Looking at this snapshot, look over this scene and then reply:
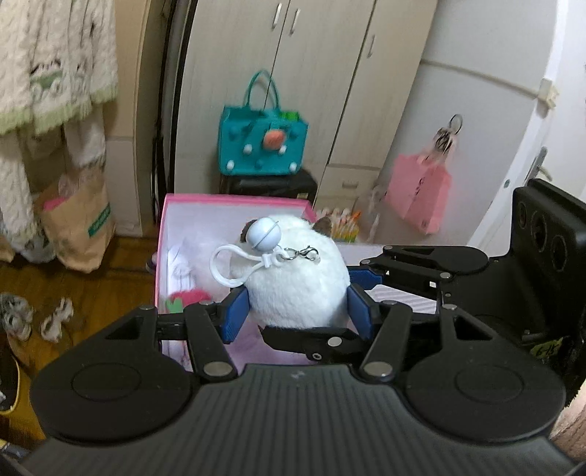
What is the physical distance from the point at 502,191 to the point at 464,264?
89.8cm

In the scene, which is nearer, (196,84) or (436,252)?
(436,252)

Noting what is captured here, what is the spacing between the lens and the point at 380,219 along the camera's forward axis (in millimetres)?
1415

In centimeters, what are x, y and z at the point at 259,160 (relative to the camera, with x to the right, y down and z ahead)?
(-12.8, -22.8, 92.4)

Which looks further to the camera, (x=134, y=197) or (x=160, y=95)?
(x=134, y=197)

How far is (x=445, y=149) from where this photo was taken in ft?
3.197

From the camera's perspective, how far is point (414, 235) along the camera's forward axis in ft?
3.903

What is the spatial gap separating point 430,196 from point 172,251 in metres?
0.981

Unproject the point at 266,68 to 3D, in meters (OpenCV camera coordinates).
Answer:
(-0.112, -0.589, 0.897)

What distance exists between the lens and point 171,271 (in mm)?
360

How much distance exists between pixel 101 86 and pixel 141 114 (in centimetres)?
29.3

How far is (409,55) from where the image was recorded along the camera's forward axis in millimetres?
1027

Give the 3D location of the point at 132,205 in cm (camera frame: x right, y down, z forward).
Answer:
(-77.6, -9.8, 113.3)

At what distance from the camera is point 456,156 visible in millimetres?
963

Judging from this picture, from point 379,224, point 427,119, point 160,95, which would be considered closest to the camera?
point 160,95

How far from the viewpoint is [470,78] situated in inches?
33.26

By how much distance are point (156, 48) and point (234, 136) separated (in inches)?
24.17

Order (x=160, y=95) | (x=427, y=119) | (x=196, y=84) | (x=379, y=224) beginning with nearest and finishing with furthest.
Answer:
(x=196, y=84) < (x=160, y=95) < (x=427, y=119) < (x=379, y=224)

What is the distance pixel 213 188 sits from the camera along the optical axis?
1133 millimetres

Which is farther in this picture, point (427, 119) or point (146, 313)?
point (427, 119)

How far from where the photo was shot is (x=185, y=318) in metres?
0.091

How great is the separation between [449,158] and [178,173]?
1116 millimetres

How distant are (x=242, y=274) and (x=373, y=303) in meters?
0.073
